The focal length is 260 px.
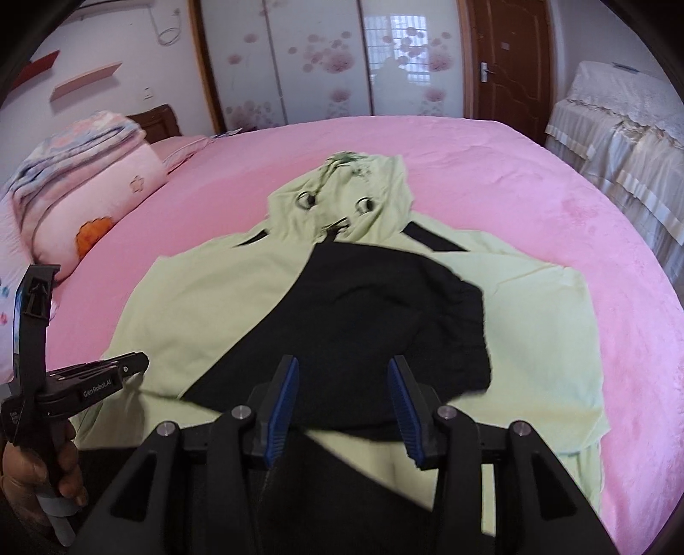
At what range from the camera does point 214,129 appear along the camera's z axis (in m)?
1.819

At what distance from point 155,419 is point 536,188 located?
73.8 centimetres

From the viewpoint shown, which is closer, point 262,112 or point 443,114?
point 443,114

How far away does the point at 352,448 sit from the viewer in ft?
0.541

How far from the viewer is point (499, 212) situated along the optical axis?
358 millimetres

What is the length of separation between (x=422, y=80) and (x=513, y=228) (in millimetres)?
1804

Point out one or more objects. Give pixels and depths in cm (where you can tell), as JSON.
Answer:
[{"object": "hoodie", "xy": [222, 299], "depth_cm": 28.3}, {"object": "covered furniture", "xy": [620, 128]}]

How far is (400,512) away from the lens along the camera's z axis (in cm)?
12.5

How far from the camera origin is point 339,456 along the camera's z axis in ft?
0.529

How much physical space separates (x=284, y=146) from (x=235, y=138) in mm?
644

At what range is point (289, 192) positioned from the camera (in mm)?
420

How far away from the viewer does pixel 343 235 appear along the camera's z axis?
0.338 m

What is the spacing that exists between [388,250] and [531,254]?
0.204m

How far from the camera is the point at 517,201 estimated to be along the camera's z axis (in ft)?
1.250

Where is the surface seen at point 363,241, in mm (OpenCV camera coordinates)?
(27, -68, 327)

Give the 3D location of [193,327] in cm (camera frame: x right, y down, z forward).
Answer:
(-16.5, 3.7, 25.7)

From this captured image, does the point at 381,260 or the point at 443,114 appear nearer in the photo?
the point at 381,260

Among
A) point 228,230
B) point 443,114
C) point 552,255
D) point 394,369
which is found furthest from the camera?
point 443,114
